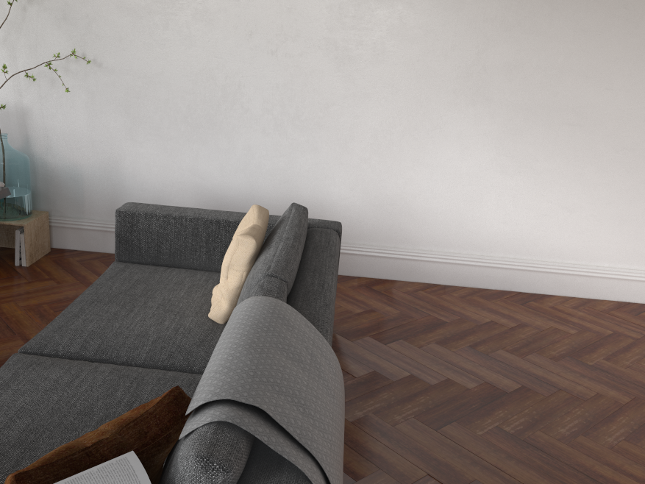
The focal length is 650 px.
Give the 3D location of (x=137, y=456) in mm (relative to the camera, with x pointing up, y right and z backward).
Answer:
(-483, -417, -1451)

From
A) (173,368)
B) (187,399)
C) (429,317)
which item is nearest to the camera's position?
(187,399)

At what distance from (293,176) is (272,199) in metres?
0.22

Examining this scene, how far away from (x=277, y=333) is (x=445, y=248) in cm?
291

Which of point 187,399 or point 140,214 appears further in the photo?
point 140,214

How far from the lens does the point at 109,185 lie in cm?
462

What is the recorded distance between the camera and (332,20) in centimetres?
422

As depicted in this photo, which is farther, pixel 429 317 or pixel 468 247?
pixel 468 247

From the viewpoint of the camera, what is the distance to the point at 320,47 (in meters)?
4.27

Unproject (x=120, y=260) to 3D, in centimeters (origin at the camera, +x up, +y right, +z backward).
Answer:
(-10, -112, -359)

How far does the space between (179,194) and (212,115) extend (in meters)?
0.61

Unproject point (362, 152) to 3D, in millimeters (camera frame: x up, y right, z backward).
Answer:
(609, 275, -4462)

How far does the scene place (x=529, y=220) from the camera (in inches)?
179

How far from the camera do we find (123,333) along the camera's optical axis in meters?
2.68

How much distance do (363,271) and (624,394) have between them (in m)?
1.92

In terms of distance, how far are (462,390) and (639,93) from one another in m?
2.39

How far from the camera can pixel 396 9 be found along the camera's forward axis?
418 centimetres

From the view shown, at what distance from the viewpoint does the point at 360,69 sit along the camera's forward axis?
4300 mm

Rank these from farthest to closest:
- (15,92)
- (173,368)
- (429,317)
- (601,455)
(15,92), (429,317), (601,455), (173,368)

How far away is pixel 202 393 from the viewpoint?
157 cm

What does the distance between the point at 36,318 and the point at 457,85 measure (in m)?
2.96

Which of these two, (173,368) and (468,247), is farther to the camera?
(468,247)

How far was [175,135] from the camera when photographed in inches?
177
